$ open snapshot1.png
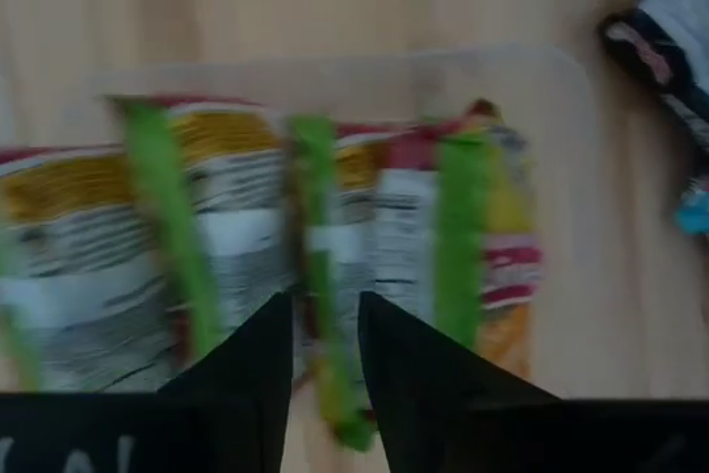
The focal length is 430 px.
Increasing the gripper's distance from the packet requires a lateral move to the right.
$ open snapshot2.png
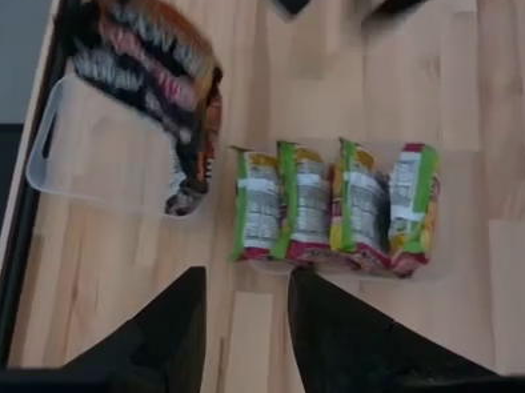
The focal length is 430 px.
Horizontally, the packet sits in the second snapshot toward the right.
